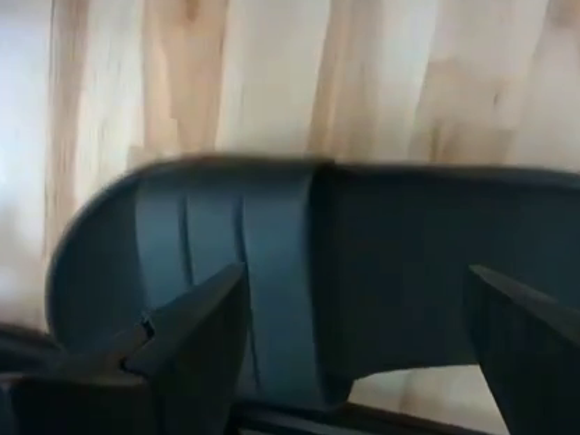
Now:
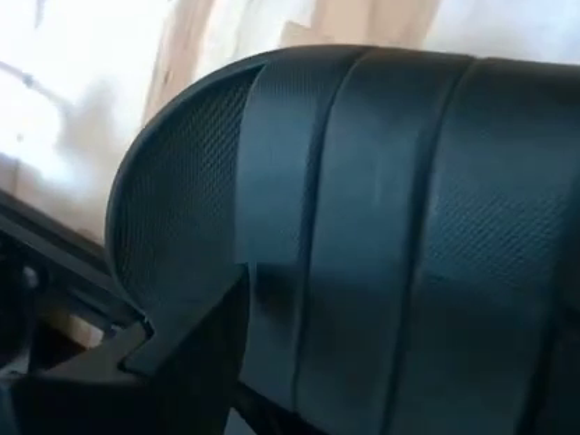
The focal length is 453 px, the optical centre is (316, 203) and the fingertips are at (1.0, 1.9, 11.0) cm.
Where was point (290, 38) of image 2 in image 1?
[135, 156]
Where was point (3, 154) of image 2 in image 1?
out of view
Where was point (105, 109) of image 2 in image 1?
[11, 226]
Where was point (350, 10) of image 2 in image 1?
[166, 130]
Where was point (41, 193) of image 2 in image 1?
out of view
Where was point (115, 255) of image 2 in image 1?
[56, 329]
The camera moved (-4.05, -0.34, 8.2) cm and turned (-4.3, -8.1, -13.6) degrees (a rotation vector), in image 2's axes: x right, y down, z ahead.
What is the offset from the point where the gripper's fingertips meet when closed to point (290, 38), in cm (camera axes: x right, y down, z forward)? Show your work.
Match in image 1: (135, 156)
Lens distortion: small
Without the rotation = (135, 156) rotated by (4.3, 8.1, 13.6) degrees = (223, 91)
Shift in x = 223 - 290 = -67 px
Pixels from centre = 223 - 316 = -93 px
Depth = (focal length · move right - pixels from centre · move ahead) / shift = (453 · (-4.05) - (-93) · 8.2) / (-67) = (-1834.65 - (-762.6)) / (-67) = -1072.05 / (-67) = 16.0 cm
Right of the camera = (x - centre x) · depth / focal length = (290 - 316) · 16.0 / 453 = -0.9 cm
Down from the camera = (y - centre y) · depth / focal length = (38 - 203) · 16.0 / 453 = -5.8 cm
Offset = (right, down, depth) - fingertips = (-0.9, -5.8, 16.0) - (1.0, 1.9, 11.0) = (-1.9, -7.7, 5.0) cm
Between the fingers? no
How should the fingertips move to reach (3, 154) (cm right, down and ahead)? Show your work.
Match in image 1: out of view, so can't triangulate
Estimated depth ≈ 20.7 cm
Right of the camera ≈ -14.5 cm
Down from the camera ≈ -2.3 cm
Offset = (right, down, depth) - fingertips = (-14.5, -2.3, 20.7) - (1.0, 1.9, 11.0) = (-15.5, -4.2, 9.7) cm
Between the fingers? no
